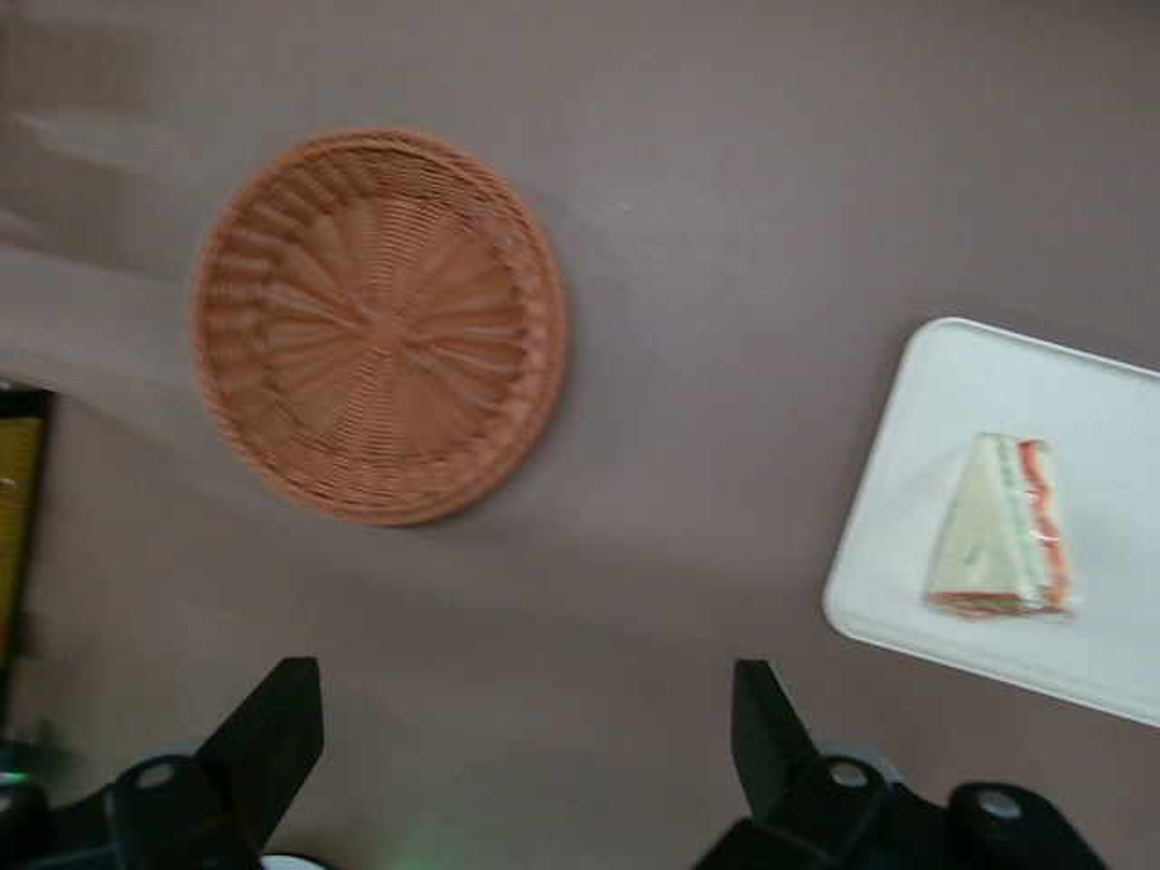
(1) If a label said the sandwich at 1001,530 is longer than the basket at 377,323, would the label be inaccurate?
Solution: Yes.
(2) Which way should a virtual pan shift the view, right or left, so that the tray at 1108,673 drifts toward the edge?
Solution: Left.
